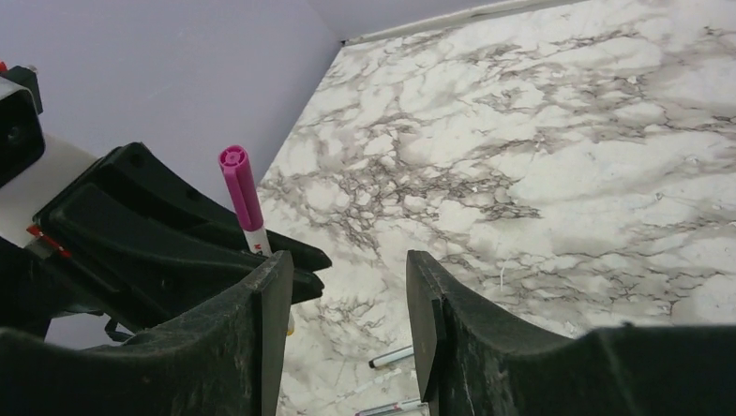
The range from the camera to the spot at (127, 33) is 64.6 centimeters.
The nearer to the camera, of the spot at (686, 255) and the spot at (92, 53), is the spot at (686, 255).
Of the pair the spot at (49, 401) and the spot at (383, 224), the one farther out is the spot at (383, 224).
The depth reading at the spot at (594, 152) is 42.3 centimeters.
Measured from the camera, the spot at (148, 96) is 67.8 centimeters away.
